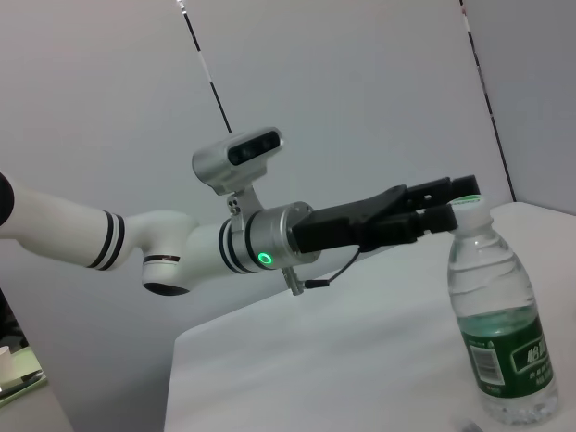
Question: What's the distance to the surface at 542,76 from the camera position (cm)?
Answer: The distance between the lens and the surface at 542,76 is 74.8 cm.

Question: Does the camera see the surface at 279,257 from a shorter distance than the surface at 214,304? Answer yes or no.
Answer: Yes.

Question: what is the distance from camera to the surface at 261,73 minus the distance to the surface at 325,240
In cm, please.
Answer: Along the optical axis, the surface at 261,73 is offset behind the surface at 325,240 by 35.2 cm.

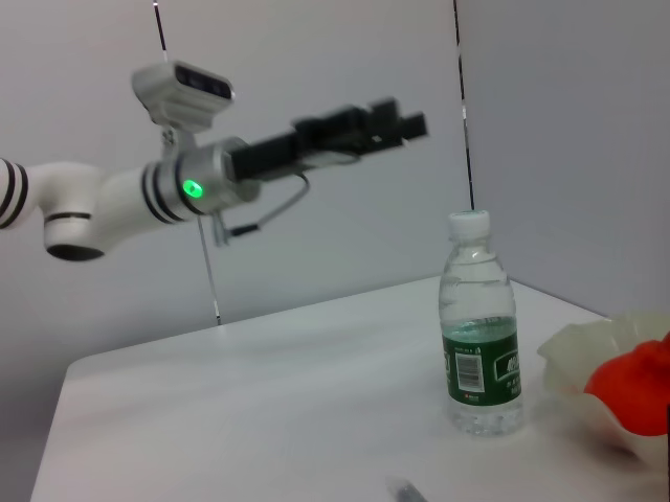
Question: What's the distance to the surface at 405,196 from the camera position (cm)?
Answer: The distance between the lens and the surface at 405,196 is 93.7 cm.

Question: Does the camera see the surface at 333,190 from a shorter distance than the surface at 561,91? Answer yes or no.
Answer: No.

Question: what is the distance from camera to the surface at 70,23 minus the distance to the surface at 553,448
In cm, please.
Answer: Along the optical axis, the surface at 70,23 is offset behind the surface at 553,448 by 27.6 cm.

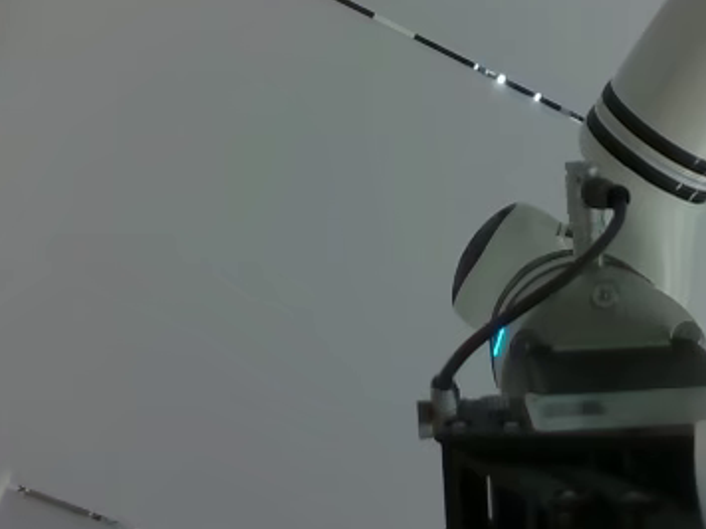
Question: What's the distance to the surface at 215,502 from the camera position (cm)?
Answer: The distance between the lens and the surface at 215,502 is 89.0 cm.

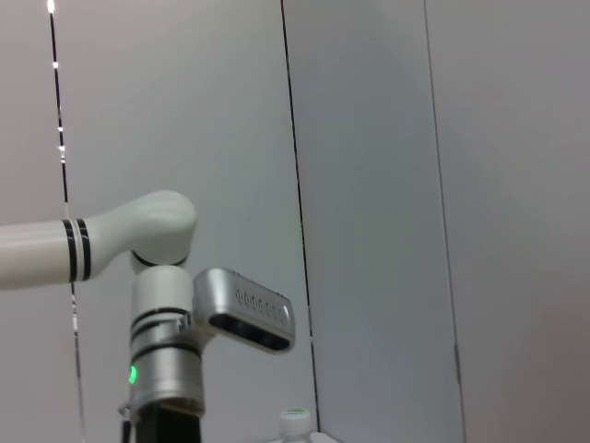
Question: What's the distance to the surface at 292,46 from the camera position (cm)?
Answer: The distance between the lens and the surface at 292,46 is 104.6 cm.

